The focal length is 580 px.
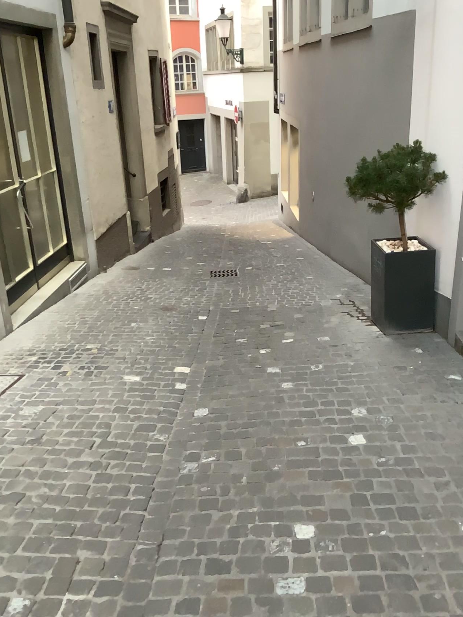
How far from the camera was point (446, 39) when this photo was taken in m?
4.22

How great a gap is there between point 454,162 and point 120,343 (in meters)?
2.88

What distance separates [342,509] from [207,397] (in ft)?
4.70

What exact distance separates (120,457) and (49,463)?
13.7 inches

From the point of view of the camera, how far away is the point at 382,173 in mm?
4590

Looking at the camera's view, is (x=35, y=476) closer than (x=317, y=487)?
No

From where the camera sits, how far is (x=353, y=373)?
13.1 feet

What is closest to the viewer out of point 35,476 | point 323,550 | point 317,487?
point 323,550

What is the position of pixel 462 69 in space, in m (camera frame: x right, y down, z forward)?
(1.54, -1.60, 3.83)

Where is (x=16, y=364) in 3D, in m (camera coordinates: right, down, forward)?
(-1.58, 0.41, 4.35)

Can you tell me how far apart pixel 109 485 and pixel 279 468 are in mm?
811

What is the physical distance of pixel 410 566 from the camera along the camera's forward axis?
2130 millimetres

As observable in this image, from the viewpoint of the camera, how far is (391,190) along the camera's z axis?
4.47 meters

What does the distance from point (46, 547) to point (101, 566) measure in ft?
0.87

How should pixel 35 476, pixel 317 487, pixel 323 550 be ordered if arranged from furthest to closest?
pixel 35 476 → pixel 317 487 → pixel 323 550

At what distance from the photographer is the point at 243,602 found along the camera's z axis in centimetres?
203

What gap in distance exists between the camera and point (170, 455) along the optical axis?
120 inches

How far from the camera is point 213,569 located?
7.23 feet

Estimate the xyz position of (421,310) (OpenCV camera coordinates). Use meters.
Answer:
(1.55, 0.01, 4.73)

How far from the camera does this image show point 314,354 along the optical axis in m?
4.42

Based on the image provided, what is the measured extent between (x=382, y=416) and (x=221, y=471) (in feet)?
3.37
